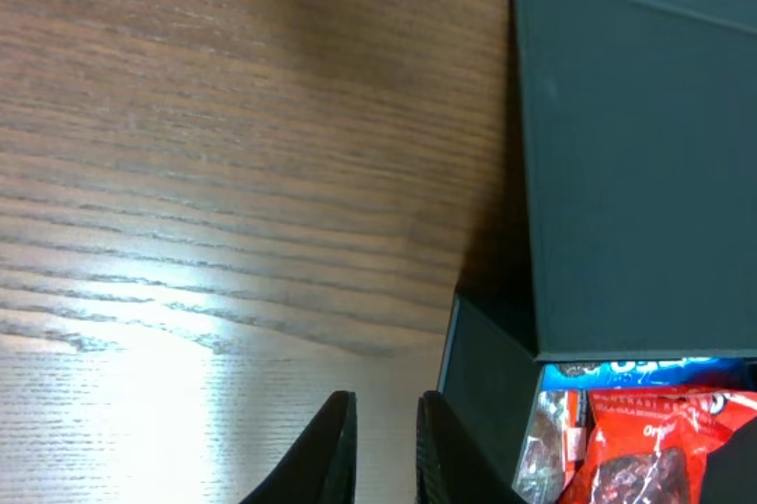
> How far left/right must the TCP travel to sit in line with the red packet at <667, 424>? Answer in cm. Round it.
right by 17 cm
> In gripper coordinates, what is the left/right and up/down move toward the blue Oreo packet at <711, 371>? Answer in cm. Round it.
right by 20 cm; down by 11 cm
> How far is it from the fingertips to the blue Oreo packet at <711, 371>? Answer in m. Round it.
0.27 m
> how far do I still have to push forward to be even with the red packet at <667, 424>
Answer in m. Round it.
0.13 m
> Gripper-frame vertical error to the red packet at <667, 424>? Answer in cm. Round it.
down by 14 cm
